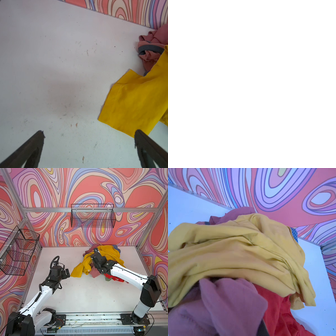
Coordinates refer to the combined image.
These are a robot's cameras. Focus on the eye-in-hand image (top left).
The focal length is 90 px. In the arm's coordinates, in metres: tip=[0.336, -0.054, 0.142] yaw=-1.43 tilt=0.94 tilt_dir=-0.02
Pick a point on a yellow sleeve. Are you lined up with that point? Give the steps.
Yellow sleeve: at (135, 102)
Going straight down, the gripper lands at: (75, 134)
Error right in the image ≈ 0.137 m
Error up in the image ≈ 0.063 m
Image right, in the arm's axes = (cos(yaw), sin(yaw)) = (cos(-1.43), sin(-1.43)) = (0.140, -0.990)
Image up, in the arm's axes = (-sin(yaw), cos(yaw)) = (0.990, 0.140)
Move = error right × image right + error up × image up = 0.137 × (0.140, -0.990) + 0.063 × (0.990, 0.140) = (0.082, -0.127) m
New position = tip + move = (0.336, -0.054) + (0.082, -0.127) = (0.418, -0.181) m
Length of the move = √(0.082² + (-0.127)²) = 0.151 m
Lined up (within 0.02 m)? 0.151 ≥ 0.02, so no
